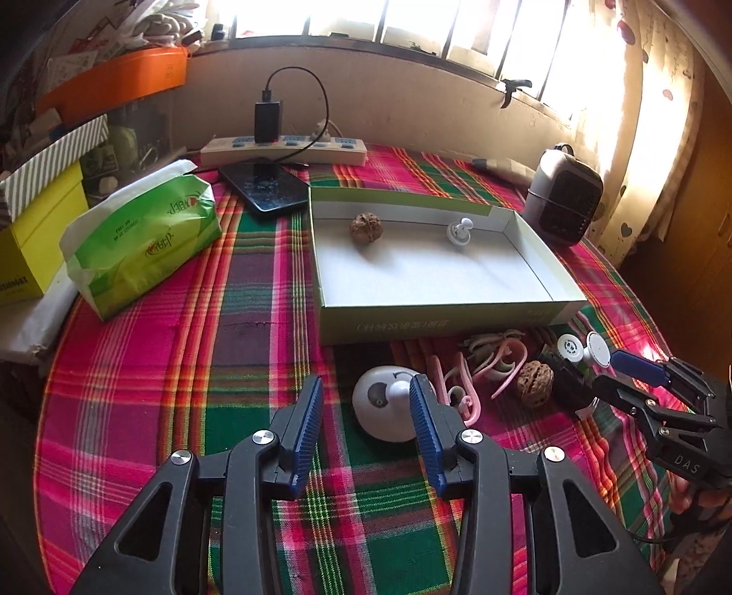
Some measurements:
Operator: Which vertical line of a 3x3 composition grid lies farther from the green tissue pack: left or right?
Robot: Right
Operator: If a cover slid in from the right edge of the image, would the walnut be hidden after or before the green tissue pack?
Robot: Before
Operator: If both were the same real size, which would look bigger in the photo: the walnut or the green tissue pack?
Robot: The green tissue pack
Operator: Relative to the green tissue pack, does the power strip belong to the foreground or the background of the shot?
Robot: The background
